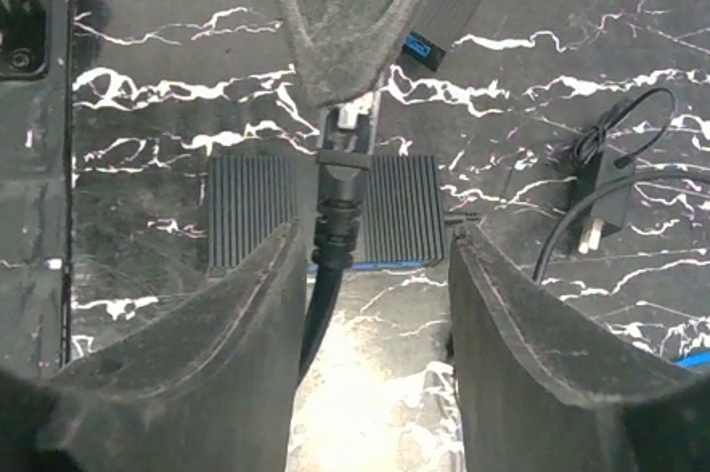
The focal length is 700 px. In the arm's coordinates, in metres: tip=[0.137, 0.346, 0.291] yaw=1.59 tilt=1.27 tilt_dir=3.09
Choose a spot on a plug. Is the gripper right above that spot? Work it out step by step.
Plug: pixel (607, 169)
Spot straight below the gripper: (348, 227)
Offset right in the image ≈ 0.218 m
Offset up in the image ≈ 0.117 m
Image right, in the arm's axes = (cos(yaw), sin(yaw)) = (cos(1.59), sin(1.59)) = (-0.019, 1.000)
Image up, in the arm's axes = (-sin(yaw), cos(yaw)) = (-1.000, -0.019)
Move = offset right × image right + offset up × image up = 0.218 × (-0.019, 1.000) + 0.117 × (-1.000, -0.019) = (-0.121, 0.216) m
New position = tip + move = (0.137, 0.346) + (-0.121, 0.216) = (0.016, 0.562) m
Distance to move = √((-0.121)² + 0.216²) = 0.248 m
Lined up (within 0.02 m)? 0.248 ≥ 0.02, so no
